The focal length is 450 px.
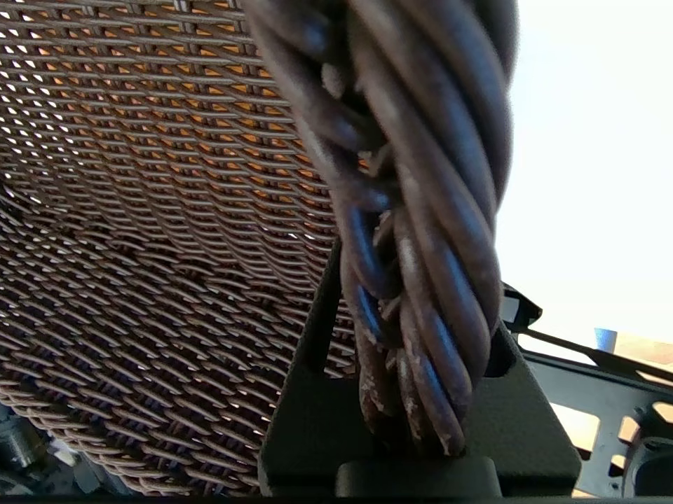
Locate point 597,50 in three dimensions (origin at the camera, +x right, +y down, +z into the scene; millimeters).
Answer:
(158, -122, 269)

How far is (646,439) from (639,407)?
2.3 centimetres

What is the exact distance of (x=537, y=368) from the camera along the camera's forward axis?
1.181ft

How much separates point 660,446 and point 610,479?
68 millimetres

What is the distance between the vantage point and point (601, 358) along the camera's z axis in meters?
0.348

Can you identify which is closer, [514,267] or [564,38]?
[564,38]

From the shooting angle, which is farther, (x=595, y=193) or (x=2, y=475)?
(x=2, y=475)

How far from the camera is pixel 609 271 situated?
322mm

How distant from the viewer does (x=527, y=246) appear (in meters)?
0.343

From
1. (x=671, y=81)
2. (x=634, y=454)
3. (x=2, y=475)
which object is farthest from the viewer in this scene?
(x=2, y=475)

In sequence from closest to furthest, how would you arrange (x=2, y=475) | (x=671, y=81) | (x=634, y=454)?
1. (x=671, y=81)
2. (x=634, y=454)
3. (x=2, y=475)

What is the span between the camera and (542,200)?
0.323 metres

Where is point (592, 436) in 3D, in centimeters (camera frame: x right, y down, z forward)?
(21.0, 15.2, 36.3)

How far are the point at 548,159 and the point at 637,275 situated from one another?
0.105 metres

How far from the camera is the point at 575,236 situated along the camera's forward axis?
32.2 cm

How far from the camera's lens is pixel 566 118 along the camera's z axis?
292mm

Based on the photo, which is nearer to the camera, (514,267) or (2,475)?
(514,267)

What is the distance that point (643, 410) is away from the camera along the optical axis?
330mm

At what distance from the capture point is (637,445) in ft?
1.089

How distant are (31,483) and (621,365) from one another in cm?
60.7

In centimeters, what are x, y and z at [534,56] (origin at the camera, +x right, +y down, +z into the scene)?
(12.7, -12.5, 28.6)

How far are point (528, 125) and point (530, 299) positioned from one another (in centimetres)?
13.7

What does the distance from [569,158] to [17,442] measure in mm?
600
